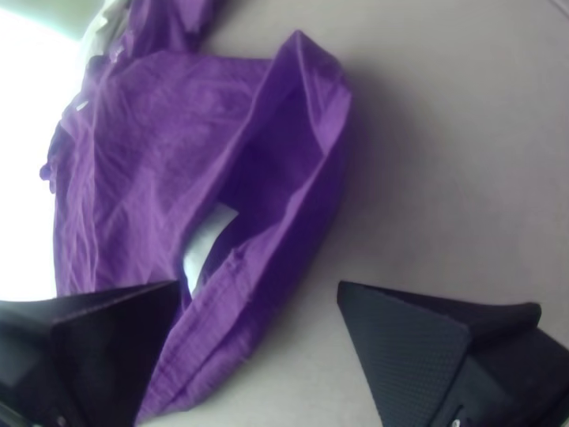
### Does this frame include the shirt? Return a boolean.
True

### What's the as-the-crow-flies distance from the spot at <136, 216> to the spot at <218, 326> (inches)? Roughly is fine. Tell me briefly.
Looks like 5 inches.

